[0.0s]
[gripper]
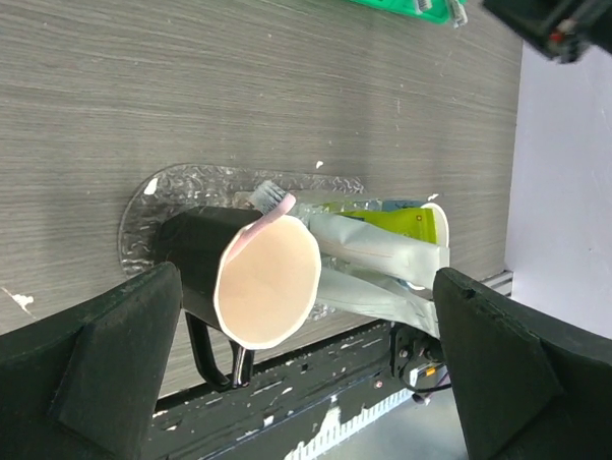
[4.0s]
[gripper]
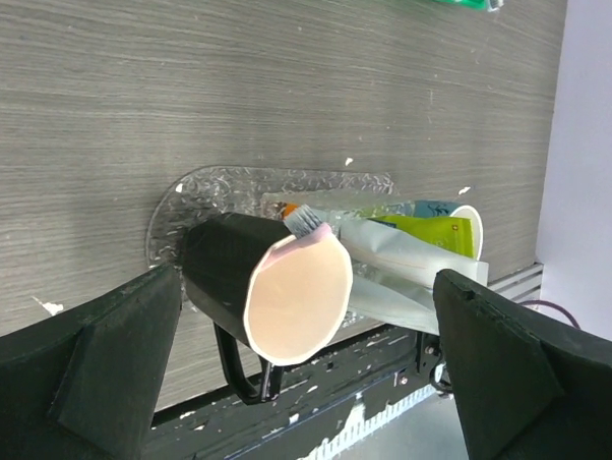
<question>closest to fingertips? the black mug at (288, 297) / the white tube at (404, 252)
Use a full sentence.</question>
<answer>Checking the black mug at (288, 297) against the white tube at (404, 252), the one nearer my gripper is the black mug.</answer>
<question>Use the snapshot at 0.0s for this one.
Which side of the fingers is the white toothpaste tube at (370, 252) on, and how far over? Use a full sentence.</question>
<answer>The arm's lateral step to align the jaws with the white toothpaste tube at (370, 252) is 0.044 metres to the right.</answer>
